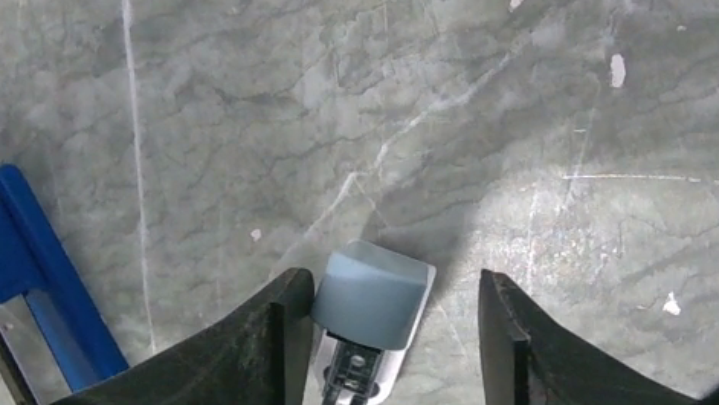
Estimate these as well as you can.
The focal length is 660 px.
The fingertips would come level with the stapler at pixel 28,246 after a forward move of 3 inches.
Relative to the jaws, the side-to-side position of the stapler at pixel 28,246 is 6 inches to the left.
